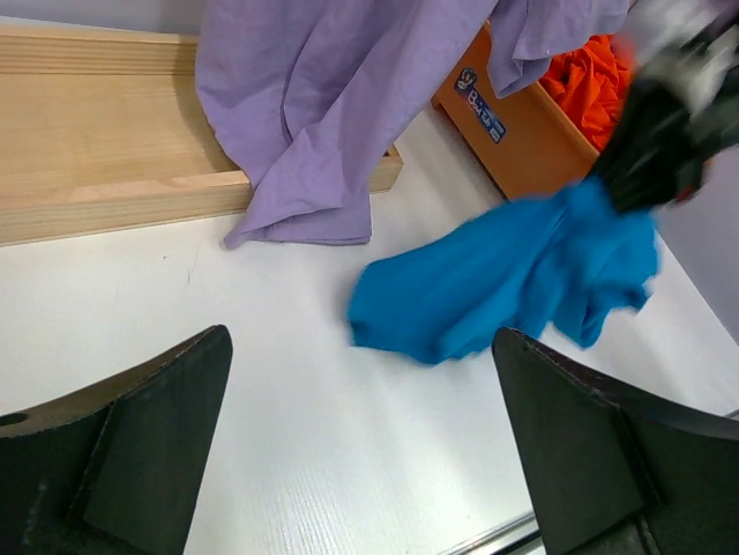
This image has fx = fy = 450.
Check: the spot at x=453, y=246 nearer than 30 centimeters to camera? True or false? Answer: false
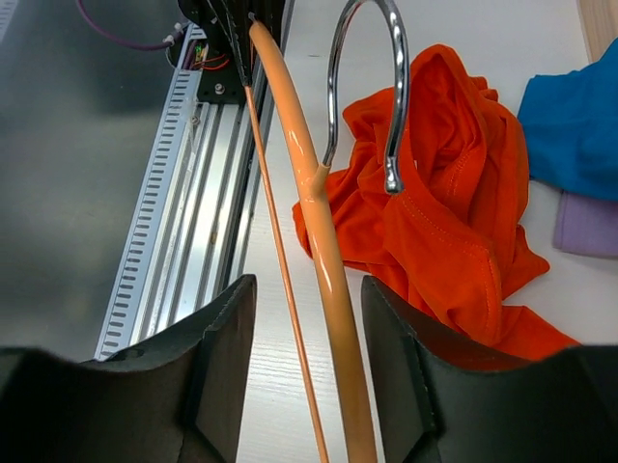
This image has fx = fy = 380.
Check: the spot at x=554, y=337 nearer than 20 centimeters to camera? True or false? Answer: false
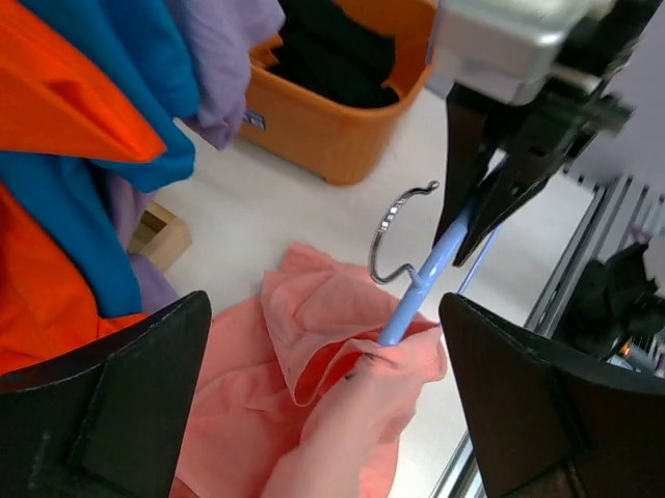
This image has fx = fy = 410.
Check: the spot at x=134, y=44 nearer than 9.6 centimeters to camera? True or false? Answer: false
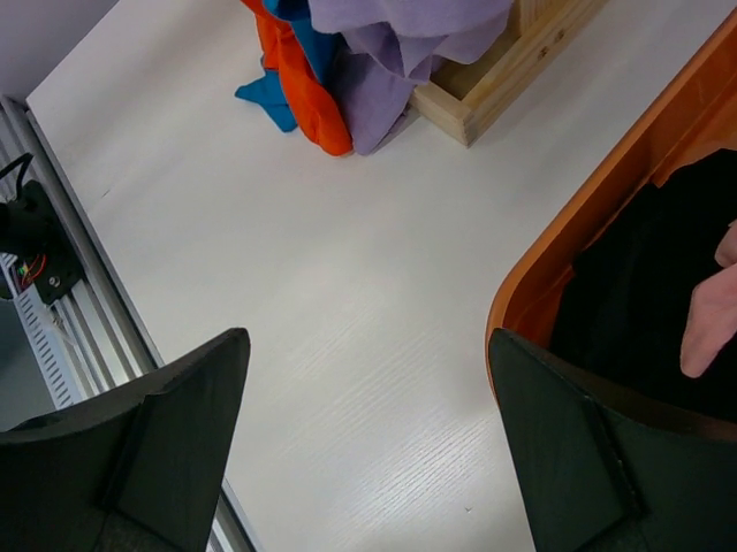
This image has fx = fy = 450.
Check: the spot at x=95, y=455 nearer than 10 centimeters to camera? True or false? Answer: true
